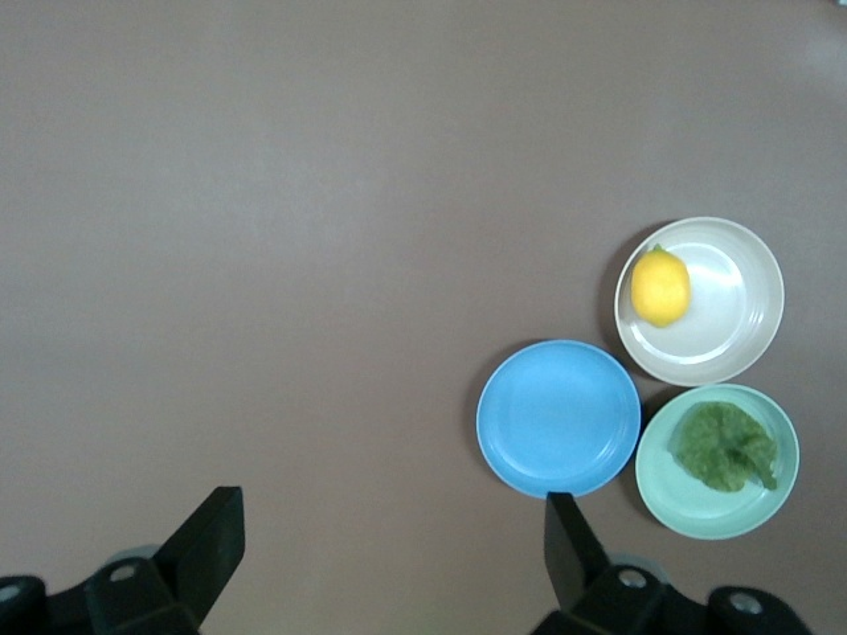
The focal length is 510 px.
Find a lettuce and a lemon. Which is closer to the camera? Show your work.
Lettuce: at (723, 443), depth: about 62.1 cm
Lemon: at (659, 286), depth: about 55.1 cm
Compare the depths: 55.1 < 62.1
Closer: lemon
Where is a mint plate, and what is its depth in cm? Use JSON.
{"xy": [688, 498], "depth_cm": 64.8}
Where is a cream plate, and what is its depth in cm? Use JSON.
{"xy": [733, 310], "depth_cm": 61.3}
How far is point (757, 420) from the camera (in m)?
0.626
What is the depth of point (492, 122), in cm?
59.6
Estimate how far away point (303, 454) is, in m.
0.652
